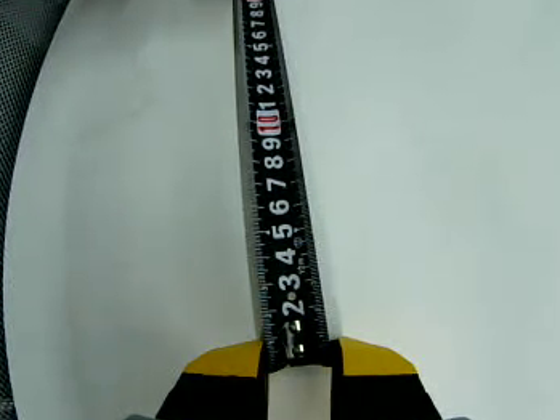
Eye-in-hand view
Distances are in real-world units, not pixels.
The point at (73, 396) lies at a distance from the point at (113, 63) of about 195 mm.
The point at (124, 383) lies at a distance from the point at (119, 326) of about 28 mm.
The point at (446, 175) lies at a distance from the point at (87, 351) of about 192 mm.
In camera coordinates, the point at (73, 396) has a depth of 128 mm.
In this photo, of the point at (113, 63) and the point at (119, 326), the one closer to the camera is the point at (119, 326).
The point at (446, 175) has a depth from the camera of 148 mm.
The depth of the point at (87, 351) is 135 mm.
